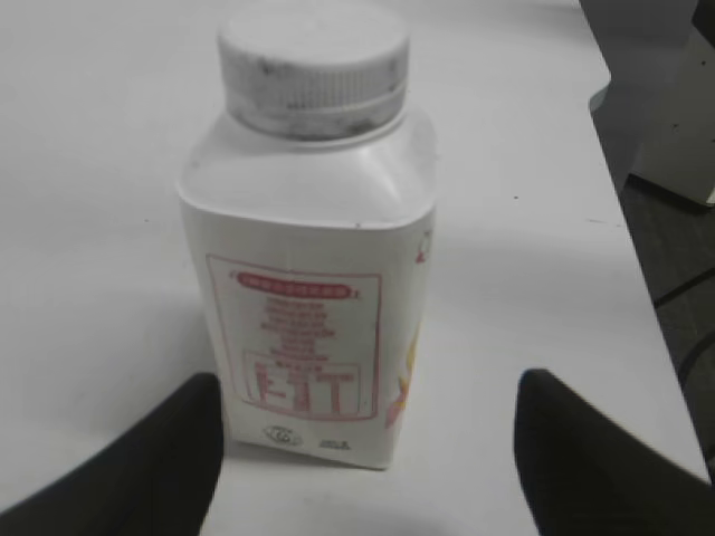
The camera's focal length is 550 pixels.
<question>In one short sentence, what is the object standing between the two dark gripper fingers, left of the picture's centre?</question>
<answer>It is a white plastic bottle with a screw cap and a printed label.</answer>
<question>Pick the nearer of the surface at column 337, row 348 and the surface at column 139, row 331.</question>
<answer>the surface at column 337, row 348</answer>
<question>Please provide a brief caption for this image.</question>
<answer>White capped bottle on a white surface</answer>
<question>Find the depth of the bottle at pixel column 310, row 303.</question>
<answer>approx. 12.2 cm</answer>
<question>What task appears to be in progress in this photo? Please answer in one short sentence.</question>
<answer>The gripper appears to be approaching a white bottle to grasp it.</answer>
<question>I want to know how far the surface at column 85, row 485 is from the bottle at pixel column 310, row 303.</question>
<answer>approx. 5.7 cm</answer>
